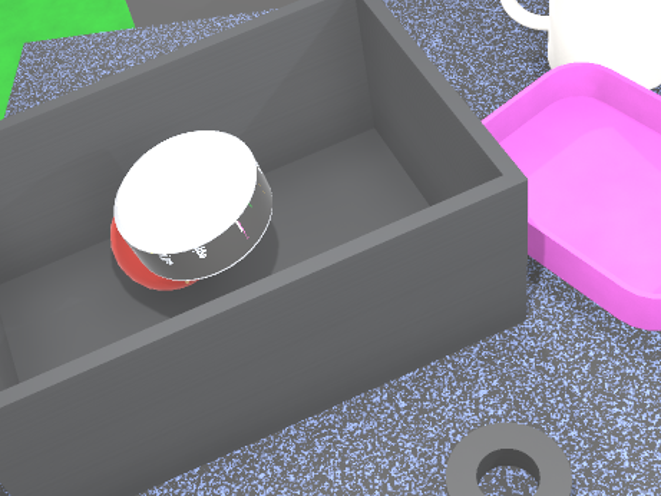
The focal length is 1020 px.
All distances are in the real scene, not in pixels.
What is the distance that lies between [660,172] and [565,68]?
0.312 feet

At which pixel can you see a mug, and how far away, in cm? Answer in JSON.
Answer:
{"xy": [612, 26], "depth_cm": 66.4}

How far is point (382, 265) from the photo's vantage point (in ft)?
1.674

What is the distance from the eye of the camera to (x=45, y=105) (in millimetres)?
602

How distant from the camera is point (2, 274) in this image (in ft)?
2.197

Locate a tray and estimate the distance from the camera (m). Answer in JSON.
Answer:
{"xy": [638, 194], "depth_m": 0.646}

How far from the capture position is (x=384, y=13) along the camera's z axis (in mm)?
609

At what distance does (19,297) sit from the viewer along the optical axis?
0.665 m

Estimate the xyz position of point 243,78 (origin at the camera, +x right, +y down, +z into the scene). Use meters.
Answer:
(-0.055, -0.106, 0.641)

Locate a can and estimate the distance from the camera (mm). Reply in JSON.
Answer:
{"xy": [194, 205], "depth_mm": 546}

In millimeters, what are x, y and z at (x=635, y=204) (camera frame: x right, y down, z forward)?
(189, -27, 641)

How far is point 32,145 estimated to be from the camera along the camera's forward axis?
2.001 feet

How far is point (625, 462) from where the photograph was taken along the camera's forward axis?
53.6 cm

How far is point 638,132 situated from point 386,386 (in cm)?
24.7

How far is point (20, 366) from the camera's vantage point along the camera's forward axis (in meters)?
0.629
